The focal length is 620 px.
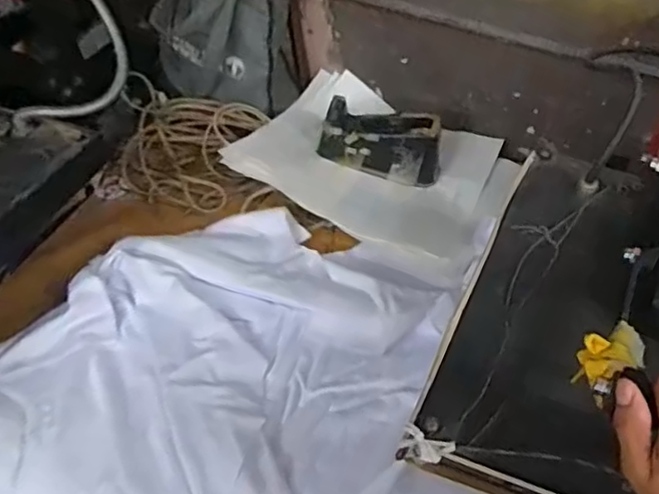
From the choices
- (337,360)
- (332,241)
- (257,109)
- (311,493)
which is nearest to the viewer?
(311,493)

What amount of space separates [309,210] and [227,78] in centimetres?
26.3

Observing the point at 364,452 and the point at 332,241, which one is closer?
the point at 364,452

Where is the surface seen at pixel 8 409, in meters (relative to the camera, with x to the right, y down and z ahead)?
(-0.376, 0.198, 0.888)

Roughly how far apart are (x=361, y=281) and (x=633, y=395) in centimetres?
57.1

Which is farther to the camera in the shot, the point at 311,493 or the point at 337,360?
the point at 337,360

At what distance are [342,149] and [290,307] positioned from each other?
0.984 ft

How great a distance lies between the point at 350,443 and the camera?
2.586 ft

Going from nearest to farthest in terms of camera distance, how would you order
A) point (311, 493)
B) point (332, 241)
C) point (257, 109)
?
point (311, 493) → point (332, 241) → point (257, 109)

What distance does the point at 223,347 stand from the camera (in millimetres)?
888

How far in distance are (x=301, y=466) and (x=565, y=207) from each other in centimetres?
44.0

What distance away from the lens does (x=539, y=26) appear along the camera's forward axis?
0.920m

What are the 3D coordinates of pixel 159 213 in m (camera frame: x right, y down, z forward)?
(-0.252, -0.055, 1.077)

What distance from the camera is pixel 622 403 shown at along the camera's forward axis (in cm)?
36.5

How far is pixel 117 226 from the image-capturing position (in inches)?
42.51

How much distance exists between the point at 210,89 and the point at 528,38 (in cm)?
53.6

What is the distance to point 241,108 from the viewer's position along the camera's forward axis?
1128 mm

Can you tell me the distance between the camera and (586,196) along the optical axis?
629 millimetres

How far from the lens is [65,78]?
1.076 meters

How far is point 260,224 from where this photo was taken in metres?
0.992

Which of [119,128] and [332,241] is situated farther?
[119,128]

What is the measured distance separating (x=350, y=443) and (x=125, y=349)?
319 mm

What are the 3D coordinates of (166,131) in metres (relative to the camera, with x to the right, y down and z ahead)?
(-0.259, -0.198, 1.144)
